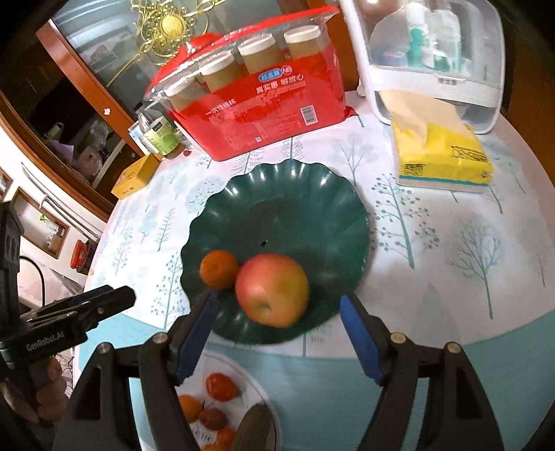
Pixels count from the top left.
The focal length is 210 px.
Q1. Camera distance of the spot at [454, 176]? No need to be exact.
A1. Around 0.18 m.

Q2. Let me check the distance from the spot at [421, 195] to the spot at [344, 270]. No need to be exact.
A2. approx 0.14 m

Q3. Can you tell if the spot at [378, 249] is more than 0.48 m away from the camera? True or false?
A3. False.

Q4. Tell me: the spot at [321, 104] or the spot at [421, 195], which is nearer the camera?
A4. The spot at [421, 195], I think.

